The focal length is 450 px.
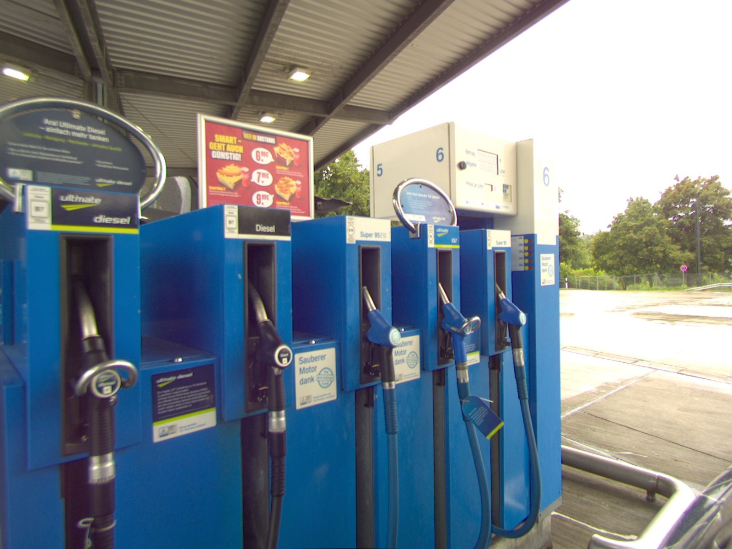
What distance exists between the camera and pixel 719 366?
7.33m

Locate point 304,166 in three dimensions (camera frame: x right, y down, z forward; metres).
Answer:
(-0.21, -0.35, 1.52)

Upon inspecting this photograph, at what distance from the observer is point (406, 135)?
204cm

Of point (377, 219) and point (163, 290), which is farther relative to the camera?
point (163, 290)

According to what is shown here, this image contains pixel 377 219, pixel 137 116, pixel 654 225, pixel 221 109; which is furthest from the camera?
pixel 654 225

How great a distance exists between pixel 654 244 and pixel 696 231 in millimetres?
4045

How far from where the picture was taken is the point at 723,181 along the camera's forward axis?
50.4 m

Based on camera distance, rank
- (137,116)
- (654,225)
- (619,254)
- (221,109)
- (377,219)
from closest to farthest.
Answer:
(137,116) < (221,109) < (377,219) < (654,225) < (619,254)

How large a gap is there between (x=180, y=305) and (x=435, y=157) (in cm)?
148

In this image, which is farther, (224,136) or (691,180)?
(691,180)

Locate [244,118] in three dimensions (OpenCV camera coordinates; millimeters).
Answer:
(-414, -511, 1528)

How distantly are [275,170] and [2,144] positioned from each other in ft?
50.5

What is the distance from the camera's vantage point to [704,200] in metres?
49.5

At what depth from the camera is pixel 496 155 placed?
1.84 m

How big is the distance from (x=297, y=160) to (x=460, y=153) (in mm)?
799

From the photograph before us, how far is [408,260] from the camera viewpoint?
1854 mm

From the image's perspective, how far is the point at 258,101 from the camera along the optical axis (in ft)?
4.93

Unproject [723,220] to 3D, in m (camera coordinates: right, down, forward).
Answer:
(37.47, -5.51, 49.15)

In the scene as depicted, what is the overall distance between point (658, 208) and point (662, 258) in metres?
5.42

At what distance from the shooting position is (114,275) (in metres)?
1.36

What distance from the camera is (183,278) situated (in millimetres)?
2350

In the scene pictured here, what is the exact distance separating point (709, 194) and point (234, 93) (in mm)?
60479

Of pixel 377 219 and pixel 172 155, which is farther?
pixel 377 219
